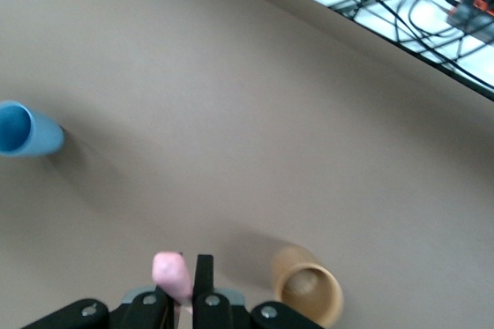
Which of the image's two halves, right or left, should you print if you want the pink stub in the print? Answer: left
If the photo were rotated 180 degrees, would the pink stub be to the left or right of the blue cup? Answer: left
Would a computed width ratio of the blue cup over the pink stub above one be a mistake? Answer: no
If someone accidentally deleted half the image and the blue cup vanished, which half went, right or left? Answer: left
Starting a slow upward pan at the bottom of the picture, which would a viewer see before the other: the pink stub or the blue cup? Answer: the pink stub
